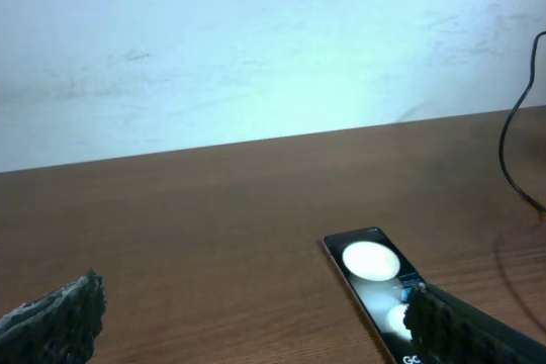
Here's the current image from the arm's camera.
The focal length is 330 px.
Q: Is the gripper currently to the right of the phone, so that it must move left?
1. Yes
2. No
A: 2
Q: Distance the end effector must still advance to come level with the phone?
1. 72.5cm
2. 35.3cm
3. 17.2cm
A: 3
